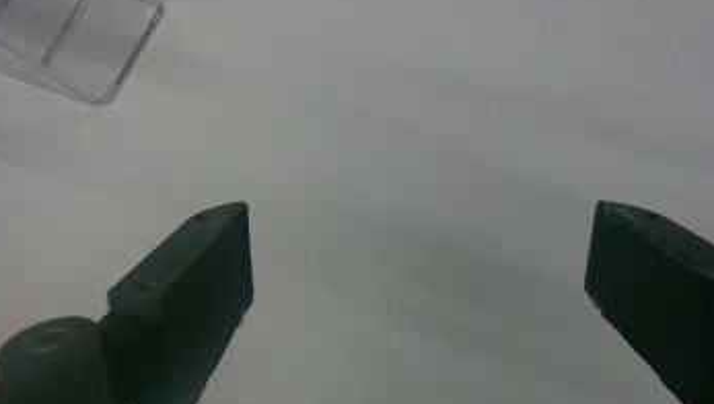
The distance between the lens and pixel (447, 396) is 15.8 cm.
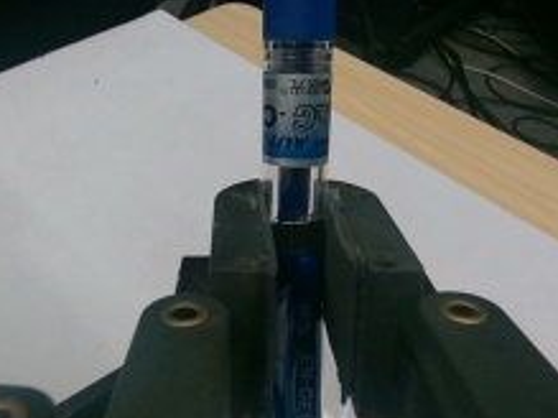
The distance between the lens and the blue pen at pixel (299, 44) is 9.1 cm.
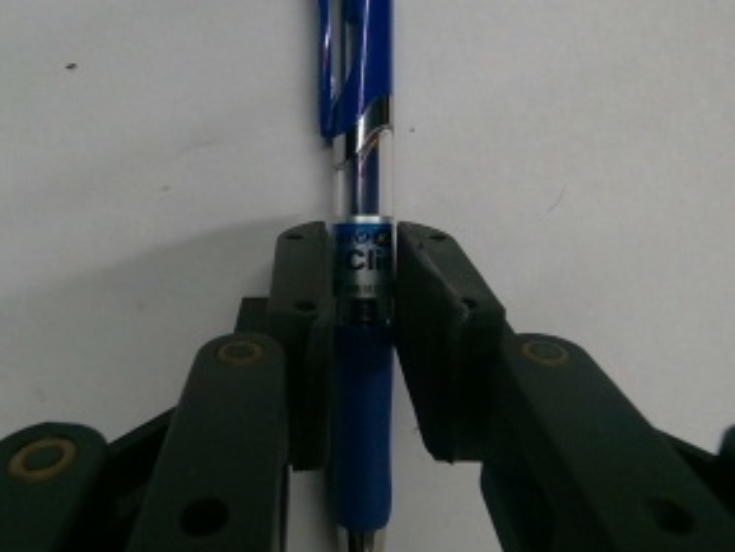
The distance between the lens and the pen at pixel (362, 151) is 9.5 cm.
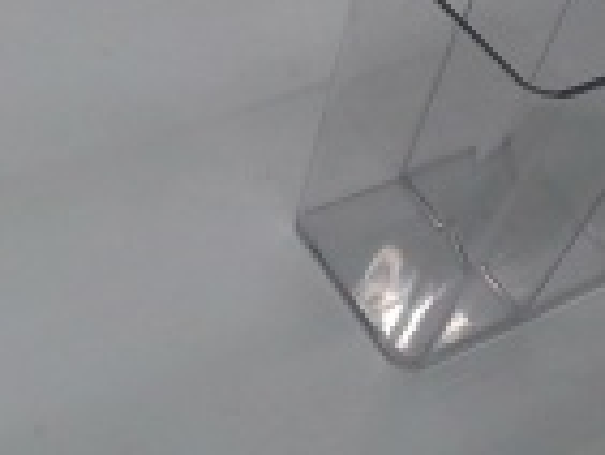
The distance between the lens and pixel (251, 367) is 24.8 cm.
